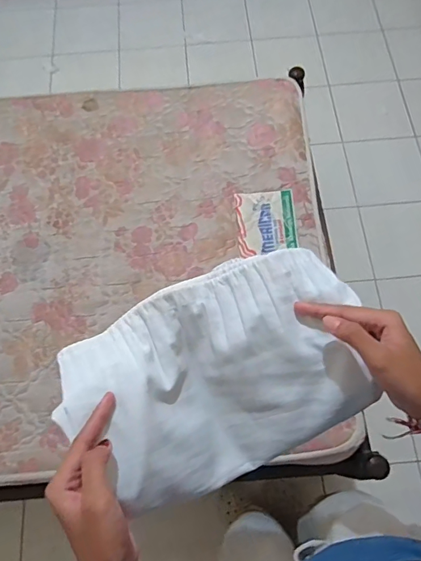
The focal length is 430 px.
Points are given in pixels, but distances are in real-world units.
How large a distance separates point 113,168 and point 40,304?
390 mm

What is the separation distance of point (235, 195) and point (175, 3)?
1.452 meters

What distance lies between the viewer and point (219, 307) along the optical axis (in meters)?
0.428

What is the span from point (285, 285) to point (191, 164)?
0.775 meters

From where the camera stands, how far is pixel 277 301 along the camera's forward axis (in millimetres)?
403

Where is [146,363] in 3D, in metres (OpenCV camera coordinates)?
(-0.058, 0.076, 0.398)

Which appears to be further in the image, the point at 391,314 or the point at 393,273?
the point at 393,273

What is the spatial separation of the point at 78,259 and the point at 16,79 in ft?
4.290

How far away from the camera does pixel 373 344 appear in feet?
1.164

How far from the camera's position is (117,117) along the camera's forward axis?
1173 millimetres

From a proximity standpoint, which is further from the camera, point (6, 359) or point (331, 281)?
point (6, 359)

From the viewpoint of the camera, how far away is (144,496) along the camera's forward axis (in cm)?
37.6

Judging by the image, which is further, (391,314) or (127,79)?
(127,79)

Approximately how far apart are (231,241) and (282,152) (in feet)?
0.912

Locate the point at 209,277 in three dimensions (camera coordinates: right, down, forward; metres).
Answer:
(-0.001, -0.003, 0.437)

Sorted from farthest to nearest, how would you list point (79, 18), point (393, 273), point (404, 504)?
point (79, 18) > point (393, 273) > point (404, 504)

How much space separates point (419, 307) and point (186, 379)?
1313 mm

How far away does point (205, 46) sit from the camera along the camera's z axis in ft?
6.384

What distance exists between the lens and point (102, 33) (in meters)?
1.978

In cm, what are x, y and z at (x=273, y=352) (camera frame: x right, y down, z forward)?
(6.0, 6.8, 41.1)

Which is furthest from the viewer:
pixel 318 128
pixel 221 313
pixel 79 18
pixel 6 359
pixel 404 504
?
pixel 79 18

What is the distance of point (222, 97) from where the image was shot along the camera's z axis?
1184 millimetres

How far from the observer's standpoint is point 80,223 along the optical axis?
106.6 cm
